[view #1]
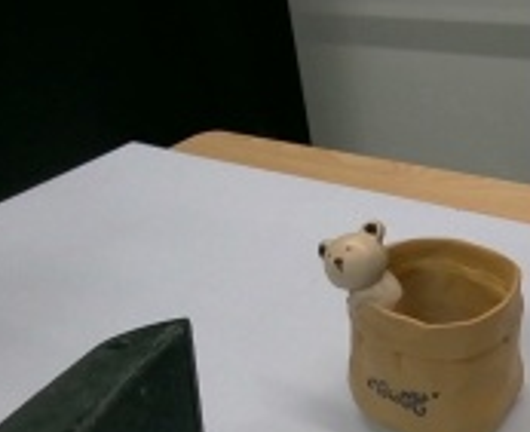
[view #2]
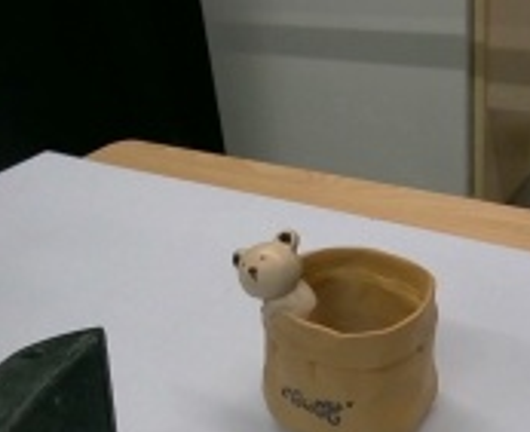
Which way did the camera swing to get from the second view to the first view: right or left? Left.
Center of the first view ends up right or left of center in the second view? Left.
